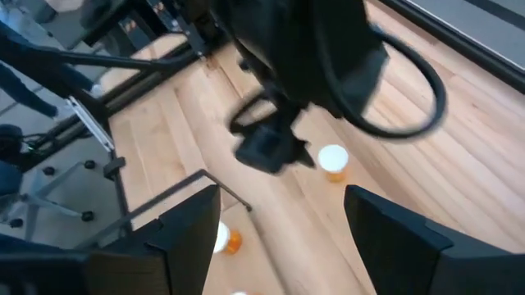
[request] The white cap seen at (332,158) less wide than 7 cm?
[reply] yes
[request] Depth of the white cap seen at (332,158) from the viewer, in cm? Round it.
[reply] 41
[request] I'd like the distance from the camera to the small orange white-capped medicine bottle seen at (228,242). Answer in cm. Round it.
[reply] 39
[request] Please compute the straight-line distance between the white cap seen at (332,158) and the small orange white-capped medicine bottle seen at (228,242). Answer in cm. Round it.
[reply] 20
